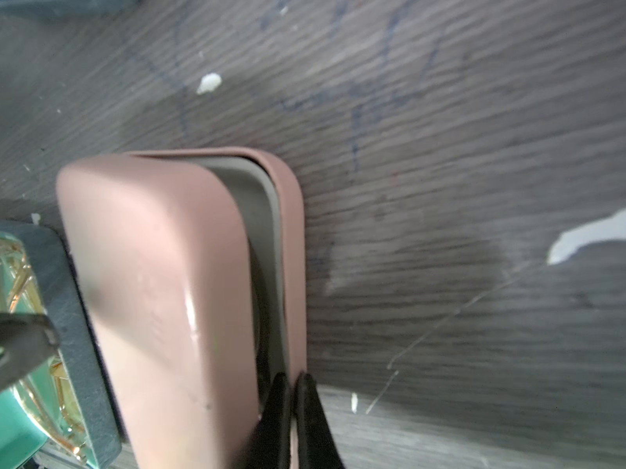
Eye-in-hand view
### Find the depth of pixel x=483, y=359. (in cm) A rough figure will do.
~8 centimetres

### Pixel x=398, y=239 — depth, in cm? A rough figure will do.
~8 centimetres

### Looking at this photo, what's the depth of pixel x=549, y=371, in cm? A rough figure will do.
~7 centimetres

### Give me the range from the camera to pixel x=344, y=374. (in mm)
~97 millimetres

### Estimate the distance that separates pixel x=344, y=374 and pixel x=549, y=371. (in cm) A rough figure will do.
~6 centimetres

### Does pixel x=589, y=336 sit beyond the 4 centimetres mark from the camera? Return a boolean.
true

